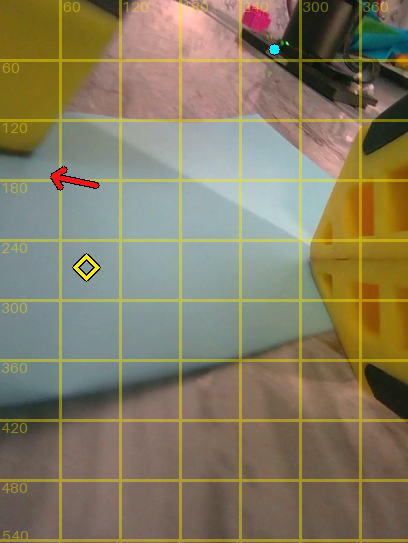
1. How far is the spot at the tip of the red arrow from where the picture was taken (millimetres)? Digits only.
82
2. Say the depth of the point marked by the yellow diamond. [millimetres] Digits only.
65
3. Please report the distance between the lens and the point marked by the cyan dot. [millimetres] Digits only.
363
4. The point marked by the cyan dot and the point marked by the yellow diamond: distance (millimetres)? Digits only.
396
